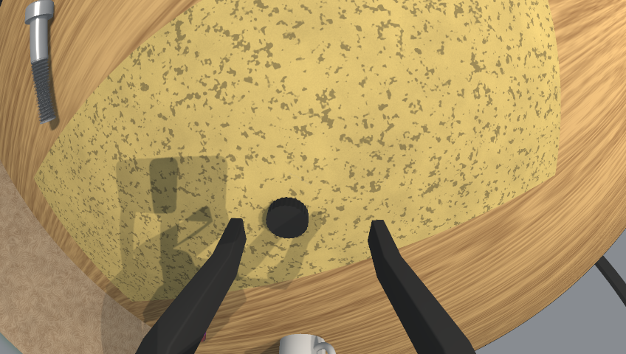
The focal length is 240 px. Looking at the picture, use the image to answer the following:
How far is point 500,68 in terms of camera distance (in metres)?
0.129

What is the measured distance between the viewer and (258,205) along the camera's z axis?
182 millimetres

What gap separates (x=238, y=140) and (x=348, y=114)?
0.074 metres

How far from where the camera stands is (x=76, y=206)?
0.188 meters

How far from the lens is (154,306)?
273 millimetres

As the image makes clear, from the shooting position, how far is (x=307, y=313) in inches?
10.17

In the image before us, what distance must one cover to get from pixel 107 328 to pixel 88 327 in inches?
1.74

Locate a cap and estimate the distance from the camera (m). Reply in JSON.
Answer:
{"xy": [287, 217], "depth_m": 0.174}

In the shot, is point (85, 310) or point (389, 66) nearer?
point (389, 66)

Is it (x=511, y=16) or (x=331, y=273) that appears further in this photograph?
(x=331, y=273)

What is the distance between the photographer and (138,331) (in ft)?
1.202

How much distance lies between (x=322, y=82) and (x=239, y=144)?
0.223 feet

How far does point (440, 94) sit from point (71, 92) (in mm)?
300

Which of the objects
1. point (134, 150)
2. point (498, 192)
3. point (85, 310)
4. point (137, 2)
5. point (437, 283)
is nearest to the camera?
point (137, 2)

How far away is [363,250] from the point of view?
206 millimetres

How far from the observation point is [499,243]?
0.213 metres

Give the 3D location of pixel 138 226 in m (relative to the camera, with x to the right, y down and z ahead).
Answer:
(-0.175, 0.050, 0.196)

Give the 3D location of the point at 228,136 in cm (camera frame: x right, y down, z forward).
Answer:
(-5.7, -2.8, 15.6)
